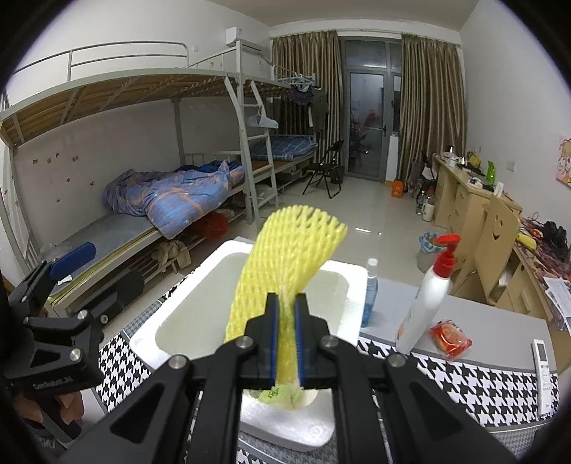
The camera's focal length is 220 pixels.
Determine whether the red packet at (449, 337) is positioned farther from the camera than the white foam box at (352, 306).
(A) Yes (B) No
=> A
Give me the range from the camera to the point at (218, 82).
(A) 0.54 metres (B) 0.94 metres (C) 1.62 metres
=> C
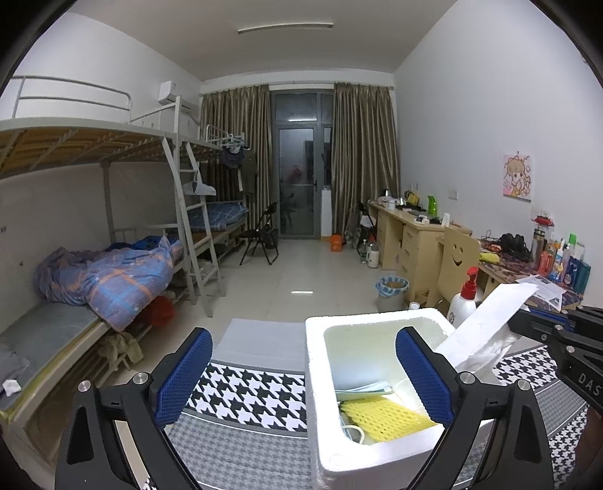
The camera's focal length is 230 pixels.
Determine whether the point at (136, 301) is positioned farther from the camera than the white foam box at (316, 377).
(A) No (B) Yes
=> B
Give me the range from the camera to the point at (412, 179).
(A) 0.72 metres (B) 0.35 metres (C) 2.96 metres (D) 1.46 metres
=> C
